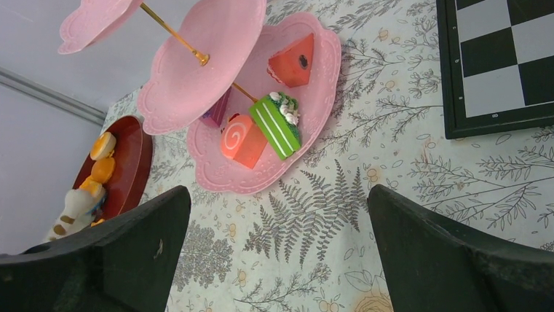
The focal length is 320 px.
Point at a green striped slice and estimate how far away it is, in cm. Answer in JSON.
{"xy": [269, 120], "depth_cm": 35.0}
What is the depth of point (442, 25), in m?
0.28
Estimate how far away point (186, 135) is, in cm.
53.1
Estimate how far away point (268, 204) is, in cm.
35.7
